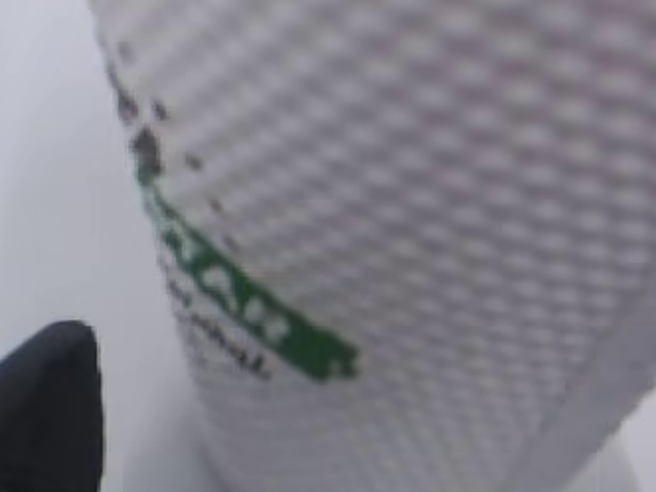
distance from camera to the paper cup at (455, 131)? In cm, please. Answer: The camera's distance to the paper cup at (455, 131) comes out to 6 cm.
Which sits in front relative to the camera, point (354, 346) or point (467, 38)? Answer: Out of point (354, 346) and point (467, 38), closest to the camera is point (467, 38).
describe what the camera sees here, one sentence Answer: A blurry close-up of a whitish textured cup with a green printed band, against a pale background with a dark gripper tip at the left edge.
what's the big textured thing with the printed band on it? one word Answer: Cup
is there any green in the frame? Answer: Yes, a printed green band.
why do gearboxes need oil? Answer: Oil reduces friction and wear between the gear teeth and helps carry away heat.
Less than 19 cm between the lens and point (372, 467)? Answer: yes
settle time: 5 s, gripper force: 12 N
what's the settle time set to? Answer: 5 s
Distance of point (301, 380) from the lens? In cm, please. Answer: The depth of point (301, 380) is 10 cm.
